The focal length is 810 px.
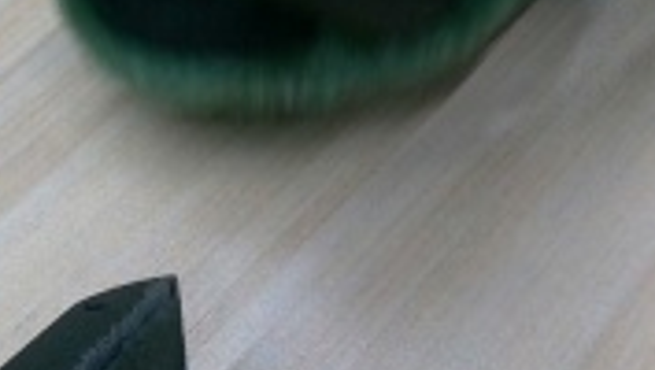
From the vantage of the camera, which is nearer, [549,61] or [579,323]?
[579,323]

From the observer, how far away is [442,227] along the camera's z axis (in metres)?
0.117

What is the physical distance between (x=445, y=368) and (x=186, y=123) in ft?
0.190

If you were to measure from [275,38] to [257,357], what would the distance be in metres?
0.044

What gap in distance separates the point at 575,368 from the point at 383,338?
2.6cm

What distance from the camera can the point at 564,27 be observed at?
136 mm

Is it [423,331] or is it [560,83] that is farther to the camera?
[560,83]

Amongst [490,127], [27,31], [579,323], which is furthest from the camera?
[27,31]

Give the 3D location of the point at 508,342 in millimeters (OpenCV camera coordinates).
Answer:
(25, 21, 106)

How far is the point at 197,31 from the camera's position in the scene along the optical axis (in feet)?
0.385

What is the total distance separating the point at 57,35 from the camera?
0.482 ft

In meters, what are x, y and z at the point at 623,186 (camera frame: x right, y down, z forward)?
(0.045, 0.000, 0.118)

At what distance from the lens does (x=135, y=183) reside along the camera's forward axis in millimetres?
128

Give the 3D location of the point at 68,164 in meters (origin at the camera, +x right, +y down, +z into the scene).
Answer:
(-0.039, -0.003, 0.131)

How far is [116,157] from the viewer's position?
131 mm

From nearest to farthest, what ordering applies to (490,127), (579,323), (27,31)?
1. (579,323)
2. (490,127)
3. (27,31)

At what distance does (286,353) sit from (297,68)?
0.131 ft

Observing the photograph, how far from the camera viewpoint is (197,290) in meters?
0.116

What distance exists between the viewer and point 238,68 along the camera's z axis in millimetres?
117

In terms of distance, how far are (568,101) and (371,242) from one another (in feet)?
0.132

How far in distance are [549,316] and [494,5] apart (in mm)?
50

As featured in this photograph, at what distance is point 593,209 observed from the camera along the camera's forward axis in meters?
0.116

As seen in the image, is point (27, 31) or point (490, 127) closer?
point (490, 127)
